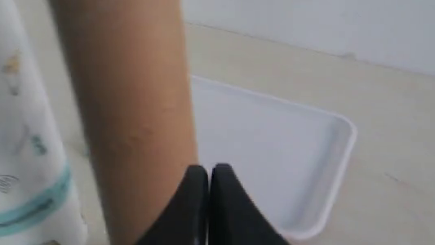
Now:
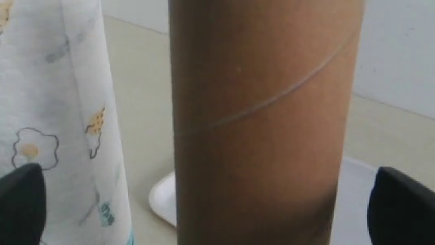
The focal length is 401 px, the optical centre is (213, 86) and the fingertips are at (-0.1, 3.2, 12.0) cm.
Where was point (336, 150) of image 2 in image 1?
[177, 40]
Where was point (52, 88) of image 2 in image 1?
out of view
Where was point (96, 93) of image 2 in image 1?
[9, 38]
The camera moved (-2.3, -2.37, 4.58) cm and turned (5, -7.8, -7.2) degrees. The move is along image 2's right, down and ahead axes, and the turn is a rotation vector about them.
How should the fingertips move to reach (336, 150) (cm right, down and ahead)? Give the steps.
Same point in image 1: (177, 40)
Lens distortion: small
Without the rotation = (177, 40) rotated by (-5, 7.8, 7.2) degrees = (235, 75)
Parallax in x = 235 - 336 = -101 px
Pixels from centre = 235 - 213 = 22 px
Depth = (focal length × move right - pixels from centre × move ahead) / parallax = (401 × (-2.3) - 22 × 4.58) / (-101) = (-922.3 - 100.76) / (-101) = -1023.06 / (-101) = 10.1 cm
Right of the camera = (x - centre x) × depth / focal length = (336 - 213) × 10.1 / 401 = 3.1 cm
Down from the camera = (y - centre y) × depth / focal length = (150 - 86) × 10.1 / 401 = 1.6 cm
Offset = (right, down, depth) - fingertips = (3.1, 1.6, 10.1) - (-0.1, 3.2, 12.0) = (3.2, -1.6, -1.9) cm
Between the fingers? no
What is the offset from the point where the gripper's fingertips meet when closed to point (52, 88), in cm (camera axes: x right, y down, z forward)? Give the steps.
Same point in image 1: out of view, so can't triangulate
Estimated depth ≈ 18.8 cm
Right of the camera = (x - centre x) × depth / focal length = (52 - 213) × 18.8 / 401 = -7.5 cm
Down from the camera = (y - centre y) × depth / focal length = (88 - 86) × 18.8 / 401 = 0.1 cm
Offset = (right, down, depth) - fingertips = (-7.5, 0.1, 18.8) - (-0.1, 3.2, 12.0) = (-7.4, -3.1, 6.8) cm
Between the fingers? no
